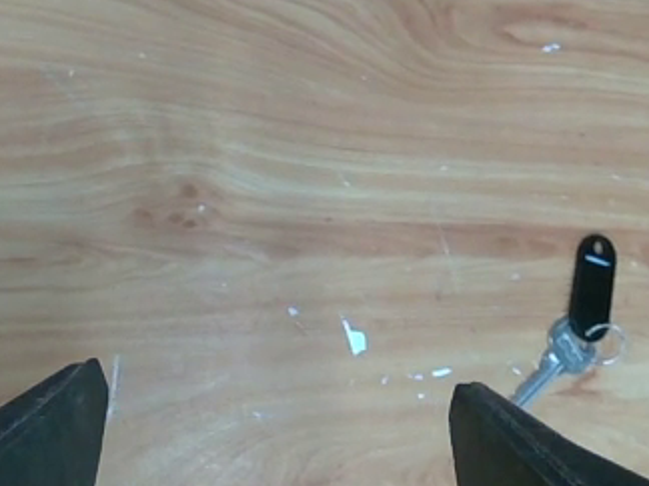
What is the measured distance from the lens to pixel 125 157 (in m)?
0.268

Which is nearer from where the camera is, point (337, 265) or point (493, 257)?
point (337, 265)

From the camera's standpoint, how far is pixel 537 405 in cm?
33.9

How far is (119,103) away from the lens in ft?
0.883

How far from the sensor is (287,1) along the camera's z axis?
300 mm

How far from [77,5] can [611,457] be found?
0.959 ft

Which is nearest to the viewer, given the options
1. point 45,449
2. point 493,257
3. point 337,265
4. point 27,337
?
point 45,449

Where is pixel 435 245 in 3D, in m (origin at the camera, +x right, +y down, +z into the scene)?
(0.045, 0.001, 0.322)

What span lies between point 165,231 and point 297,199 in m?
0.053

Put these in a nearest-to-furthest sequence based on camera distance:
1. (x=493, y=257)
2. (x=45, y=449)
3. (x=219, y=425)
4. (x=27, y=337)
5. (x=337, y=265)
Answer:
(x=45, y=449)
(x=27, y=337)
(x=219, y=425)
(x=337, y=265)
(x=493, y=257)

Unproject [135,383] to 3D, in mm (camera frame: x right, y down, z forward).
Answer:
(-65, 48, 264)

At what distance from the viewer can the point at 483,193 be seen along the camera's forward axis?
1.096 feet

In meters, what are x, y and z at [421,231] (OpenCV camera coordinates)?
(0.039, -0.005, 0.319)

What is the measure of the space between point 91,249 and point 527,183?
0.188m

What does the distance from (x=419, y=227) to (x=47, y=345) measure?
0.151 metres

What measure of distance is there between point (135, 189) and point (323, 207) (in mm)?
72

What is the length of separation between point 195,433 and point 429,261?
0.383 ft

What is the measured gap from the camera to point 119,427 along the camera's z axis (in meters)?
0.260

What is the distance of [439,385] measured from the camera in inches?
12.50

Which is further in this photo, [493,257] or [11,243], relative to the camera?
[493,257]

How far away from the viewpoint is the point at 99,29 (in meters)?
0.268

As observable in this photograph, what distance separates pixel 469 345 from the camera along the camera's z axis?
0.325m

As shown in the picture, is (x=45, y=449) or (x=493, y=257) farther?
(x=493, y=257)
